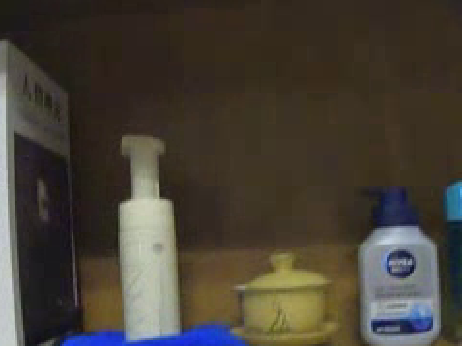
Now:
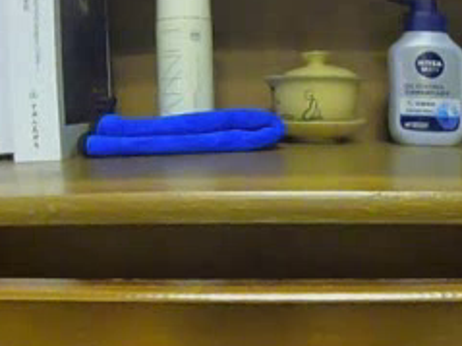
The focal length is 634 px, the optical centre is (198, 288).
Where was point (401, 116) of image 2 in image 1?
[372, 321]
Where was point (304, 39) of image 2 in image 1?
[272, 239]
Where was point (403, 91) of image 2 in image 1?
[373, 294]
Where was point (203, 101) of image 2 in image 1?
[168, 320]
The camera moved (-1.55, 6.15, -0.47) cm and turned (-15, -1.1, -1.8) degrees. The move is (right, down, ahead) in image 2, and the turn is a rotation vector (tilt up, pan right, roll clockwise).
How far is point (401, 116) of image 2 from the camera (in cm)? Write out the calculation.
Same point in image 1: (372, 321)
Lens distortion: too large to triangulate
Estimated depth ~ 47.4 cm
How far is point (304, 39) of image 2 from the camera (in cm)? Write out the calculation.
Same point in image 1: (272, 239)
Lens distortion: too large to triangulate
Estimated depth ~ 54.1 cm
